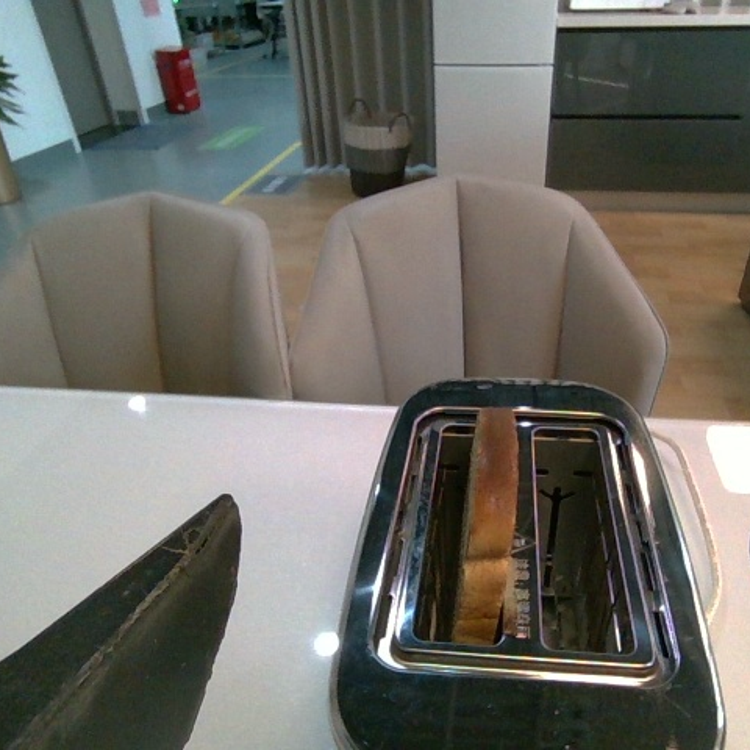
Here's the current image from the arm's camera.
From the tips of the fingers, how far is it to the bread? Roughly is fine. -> about 7 inches
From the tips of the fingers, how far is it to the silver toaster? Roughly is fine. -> about 8 inches
